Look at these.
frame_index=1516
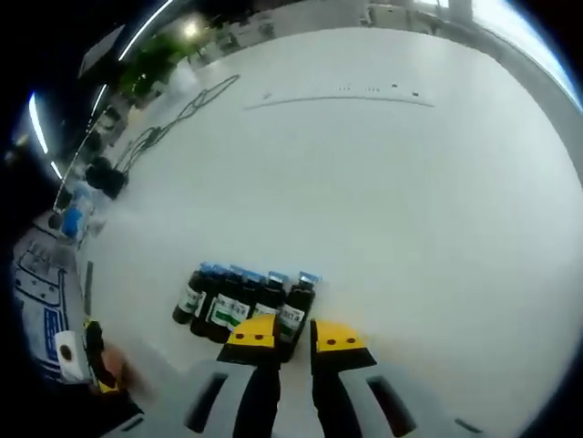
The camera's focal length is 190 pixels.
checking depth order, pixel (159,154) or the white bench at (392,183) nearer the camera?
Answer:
the white bench at (392,183)
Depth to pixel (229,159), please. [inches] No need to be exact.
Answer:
9 in
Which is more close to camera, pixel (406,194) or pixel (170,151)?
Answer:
pixel (406,194)
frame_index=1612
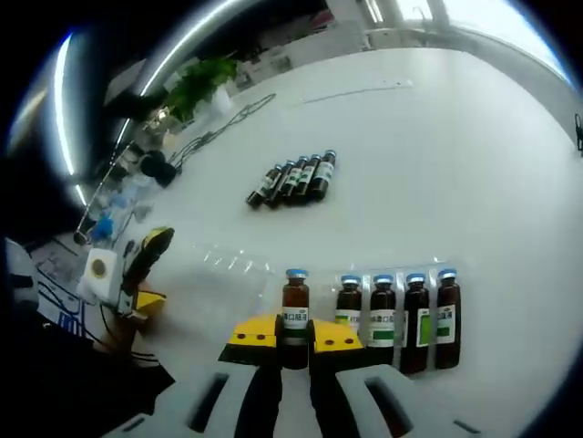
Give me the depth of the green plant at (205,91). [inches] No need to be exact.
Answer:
23 in
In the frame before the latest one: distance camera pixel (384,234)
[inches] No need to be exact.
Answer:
5 in
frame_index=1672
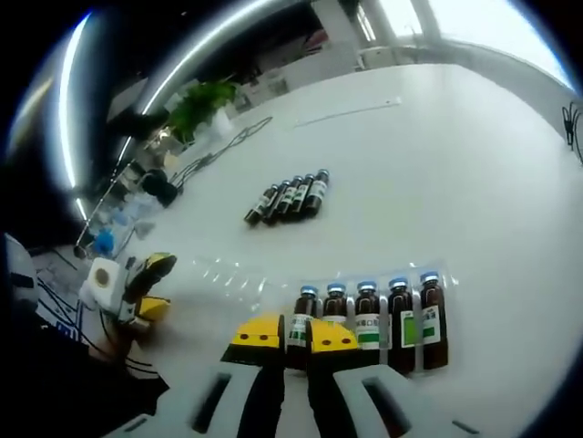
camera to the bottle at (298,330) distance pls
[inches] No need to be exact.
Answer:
4 in
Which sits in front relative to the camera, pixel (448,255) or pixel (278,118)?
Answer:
pixel (448,255)
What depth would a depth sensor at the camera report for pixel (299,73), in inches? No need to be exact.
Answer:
38 in
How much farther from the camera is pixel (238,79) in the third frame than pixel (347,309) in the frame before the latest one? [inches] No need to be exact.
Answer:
146 in
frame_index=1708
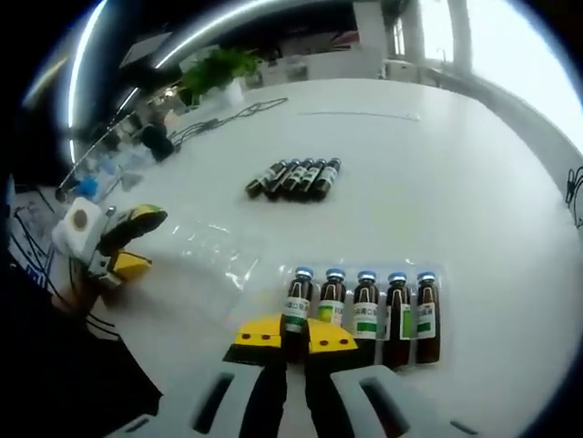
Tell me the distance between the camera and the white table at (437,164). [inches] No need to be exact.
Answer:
9 in
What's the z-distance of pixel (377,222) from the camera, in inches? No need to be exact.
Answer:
7 in
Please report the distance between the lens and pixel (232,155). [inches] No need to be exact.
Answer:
14 in
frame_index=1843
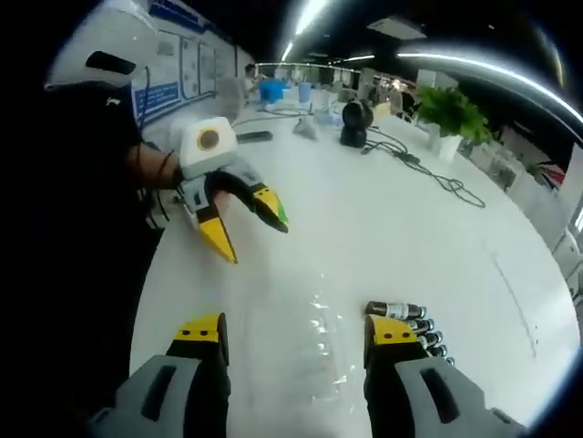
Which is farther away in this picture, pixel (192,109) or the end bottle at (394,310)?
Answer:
pixel (192,109)
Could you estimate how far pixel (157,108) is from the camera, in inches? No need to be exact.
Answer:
49 in
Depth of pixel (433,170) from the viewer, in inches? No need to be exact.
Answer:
19 in
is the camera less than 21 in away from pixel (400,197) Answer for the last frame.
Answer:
yes
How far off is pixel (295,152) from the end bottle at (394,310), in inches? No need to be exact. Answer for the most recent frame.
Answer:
16 in
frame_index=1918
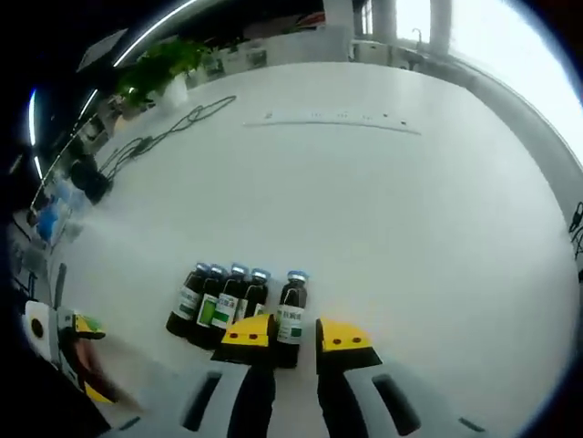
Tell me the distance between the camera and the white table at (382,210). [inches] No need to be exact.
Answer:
7 in
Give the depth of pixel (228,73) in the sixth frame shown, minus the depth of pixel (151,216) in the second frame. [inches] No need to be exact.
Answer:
99 in
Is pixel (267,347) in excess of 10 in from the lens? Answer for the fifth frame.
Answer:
no
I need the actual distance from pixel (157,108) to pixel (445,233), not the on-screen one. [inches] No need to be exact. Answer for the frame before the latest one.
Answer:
89 in
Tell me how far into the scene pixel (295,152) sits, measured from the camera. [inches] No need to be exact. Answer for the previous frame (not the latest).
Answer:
18 in
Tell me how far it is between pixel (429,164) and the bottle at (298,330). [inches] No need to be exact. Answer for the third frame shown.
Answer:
9 in
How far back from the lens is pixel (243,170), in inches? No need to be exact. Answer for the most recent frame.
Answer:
9 in
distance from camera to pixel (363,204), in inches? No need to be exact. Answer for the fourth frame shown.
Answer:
8 in
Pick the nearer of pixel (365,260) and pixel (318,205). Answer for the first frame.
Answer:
pixel (365,260)
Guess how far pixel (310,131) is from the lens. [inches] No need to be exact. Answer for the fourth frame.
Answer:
14 in
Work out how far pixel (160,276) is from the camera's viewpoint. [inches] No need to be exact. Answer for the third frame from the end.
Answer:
7 in
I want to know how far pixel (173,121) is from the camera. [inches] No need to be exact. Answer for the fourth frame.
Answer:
41 in
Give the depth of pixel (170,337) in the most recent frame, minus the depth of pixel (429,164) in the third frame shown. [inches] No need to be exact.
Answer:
-3 in
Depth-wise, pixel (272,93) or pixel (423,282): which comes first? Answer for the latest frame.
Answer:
pixel (423,282)
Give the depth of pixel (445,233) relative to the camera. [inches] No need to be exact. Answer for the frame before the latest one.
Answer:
11 in
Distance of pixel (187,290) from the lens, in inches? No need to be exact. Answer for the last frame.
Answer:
5 in
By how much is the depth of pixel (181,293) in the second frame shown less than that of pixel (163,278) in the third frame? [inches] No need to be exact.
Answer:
3 in
